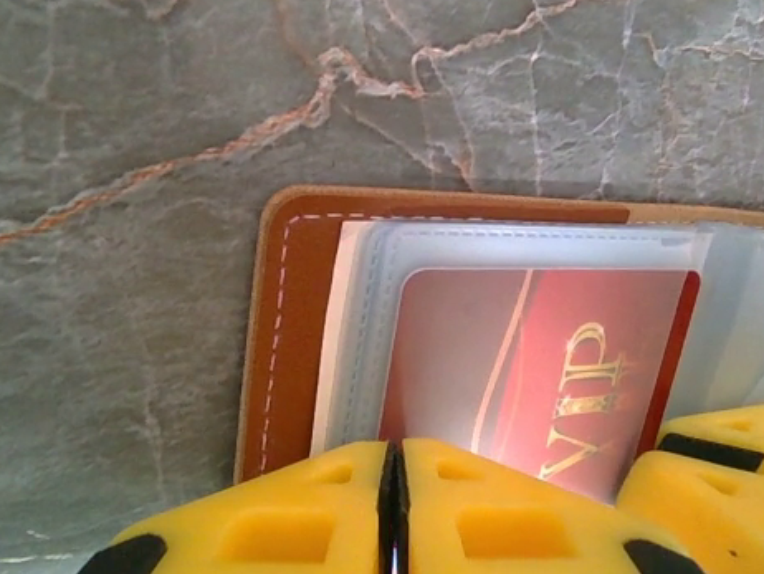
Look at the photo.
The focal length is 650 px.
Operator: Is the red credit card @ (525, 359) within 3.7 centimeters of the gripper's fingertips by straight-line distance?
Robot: yep
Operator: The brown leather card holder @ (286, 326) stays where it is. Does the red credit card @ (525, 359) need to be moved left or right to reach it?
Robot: left
